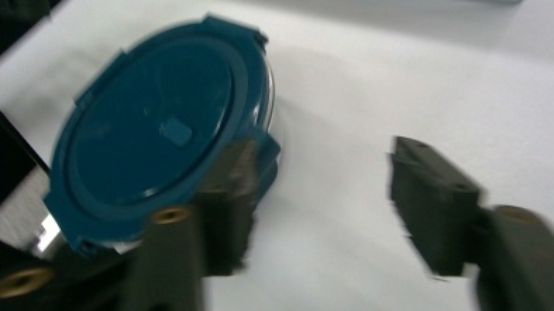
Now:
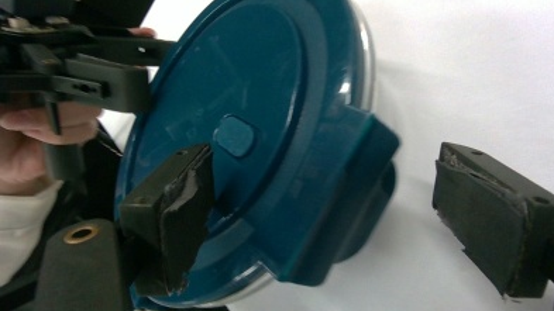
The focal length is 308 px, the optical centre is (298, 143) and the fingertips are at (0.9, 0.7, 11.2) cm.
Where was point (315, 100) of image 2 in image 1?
[236, 116]
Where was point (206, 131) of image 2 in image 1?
[151, 128]
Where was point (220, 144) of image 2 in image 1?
[166, 137]
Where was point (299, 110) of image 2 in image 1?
[225, 121]
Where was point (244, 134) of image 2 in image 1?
[185, 132]
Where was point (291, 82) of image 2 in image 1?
[222, 102]
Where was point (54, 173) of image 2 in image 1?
out of view
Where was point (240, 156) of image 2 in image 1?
[181, 147]
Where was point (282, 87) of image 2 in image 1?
[216, 105]
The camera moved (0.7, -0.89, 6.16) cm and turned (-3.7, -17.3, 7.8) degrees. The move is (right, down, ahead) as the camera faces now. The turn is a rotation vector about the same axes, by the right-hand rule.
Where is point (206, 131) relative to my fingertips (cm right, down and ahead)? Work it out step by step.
In image 1: (151, 128)
Lens distortion: small
Without the rotation = (151, 128) rotated by (3.7, 17.3, -7.8) degrees = (251, 123)
Shift in x = 251 - 206 = 45 px
Pixels from centre = 251 - 298 = -47 px
Depth = (focal length · move right - pixels from centre · move ahead) / shift = (308 · 0.7 - (-47) · 6.16) / 45 = (215.6 - (-289.52)) / 45 = 505.12 / 45 = 11.2 cm
Right of the camera = (x - centre x) · depth / focal length = (206 - 298) · 11.2 / 308 = -3.3 cm
Down from the camera = (y - centre y) · depth / focal length = (131 - 143) · 11.2 / 308 = -0.4 cm
From the fingertips = (right, down, depth) - fingertips = (-3.3, -0.4, 11.2) - (0.9, 0.7, 11.2) = (-4.2, -1.1, 0.0) cm
Between the fingers? maybe
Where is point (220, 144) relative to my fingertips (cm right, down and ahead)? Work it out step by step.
In image 1: (166, 137)
Lens distortion: small
Without the rotation = (166, 137) rotated by (3.7, 17.3, -7.8) degrees = (265, 129)
Shift in x = 265 - 220 = 45 px
Pixels from centre = 265 - 298 = -33 px
Depth = (focal length · move right - pixels from centre · move ahead) / shift = (308 · 0.7 - (-33) · 6.16) / 45 = (215.6 - (-203.28)) / 45 = 418.88 / 45 = 9.3 cm
Right of the camera = (x - centre x) · depth / focal length = (220 - 298) · 9.3 / 308 = -2.4 cm
Down from the camera = (y - centre y) · depth / focal length = (144 - 143) · 9.3 / 308 = 0.0 cm
From the fingertips = (right, down, depth) - fingertips = (-2.4, 0.0, 9.3) - (0.9, 0.7, 11.2) = (-3.3, -0.7, -1.9) cm
Between the fingers? maybe
